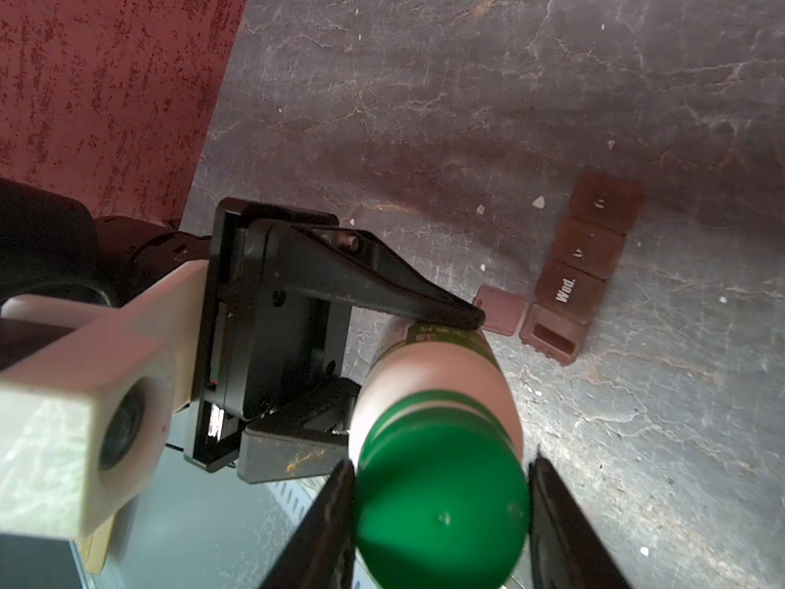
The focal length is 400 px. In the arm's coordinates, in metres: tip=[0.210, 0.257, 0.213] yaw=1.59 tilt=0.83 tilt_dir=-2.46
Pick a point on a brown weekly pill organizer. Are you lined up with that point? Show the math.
Brown weekly pill organizer: at (583, 274)
Where the gripper would land if it went straight down: (432, 486)
Gap right in the picture ~ -0.006 m, ignoring height (the point only appears right of the landing spot because of the viewpoint)
Gap up in the picture ~ 0.063 m
Picture right, in the arm's axes = (cos(yaw), sin(yaw)) = (cos(1.59), sin(1.59)) = (-0.019, 1.000)
Picture up, in the arm's axes = (-sin(yaw), cos(yaw)) = (-1.000, -0.019)
Move = gap right * picture right + gap up * picture up = -0.006 * (-0.019, 1.000) + 0.063 * (-1.000, -0.019) = (-0.063, -0.007) m
Target = tip + move = (0.210, 0.257) + (-0.063, -0.007) = (0.147, 0.250) m
Length of the move = sqrt((-0.063)**2 + (-0.007)**2) = 0.063 m
Lined up (within 0.02 m)? 0.063 >= 0.02, so no
